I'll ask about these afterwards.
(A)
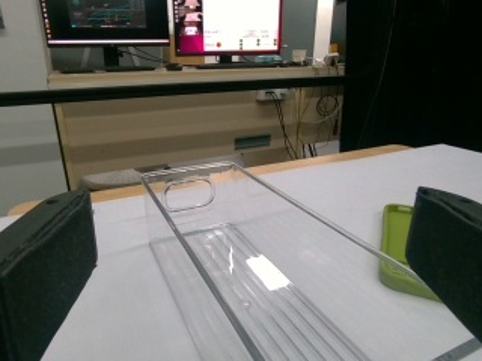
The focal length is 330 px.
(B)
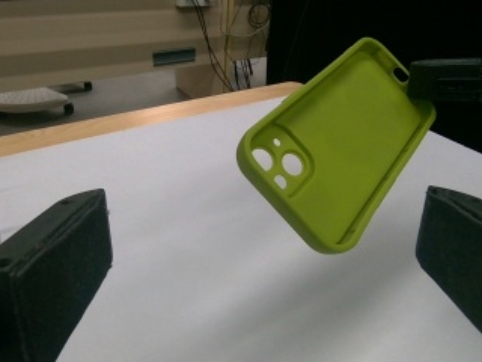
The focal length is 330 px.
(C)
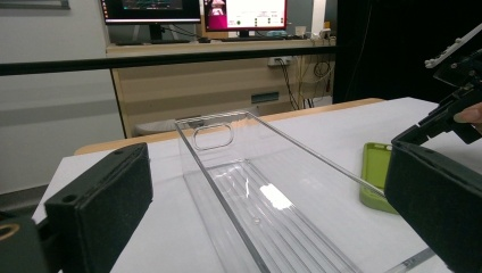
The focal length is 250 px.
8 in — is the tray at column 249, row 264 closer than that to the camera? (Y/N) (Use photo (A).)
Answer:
N
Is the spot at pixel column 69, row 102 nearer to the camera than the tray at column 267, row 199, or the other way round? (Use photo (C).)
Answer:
the tray at column 267, row 199
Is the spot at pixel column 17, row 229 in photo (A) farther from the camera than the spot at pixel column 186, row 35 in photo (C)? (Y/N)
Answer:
N
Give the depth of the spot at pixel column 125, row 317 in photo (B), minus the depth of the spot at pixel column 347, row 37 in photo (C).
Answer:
-47.4 in
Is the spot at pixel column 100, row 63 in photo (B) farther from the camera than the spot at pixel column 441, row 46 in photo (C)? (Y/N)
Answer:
Y
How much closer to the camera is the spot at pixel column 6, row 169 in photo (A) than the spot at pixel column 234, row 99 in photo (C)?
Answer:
15.7 in
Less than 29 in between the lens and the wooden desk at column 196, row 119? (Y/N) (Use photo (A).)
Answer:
N
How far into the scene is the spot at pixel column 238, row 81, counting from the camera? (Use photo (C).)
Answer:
61.3 in
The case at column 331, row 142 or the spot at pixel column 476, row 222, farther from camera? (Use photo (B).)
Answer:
the case at column 331, row 142
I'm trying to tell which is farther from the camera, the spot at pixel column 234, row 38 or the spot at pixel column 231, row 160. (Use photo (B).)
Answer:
the spot at pixel column 234, row 38
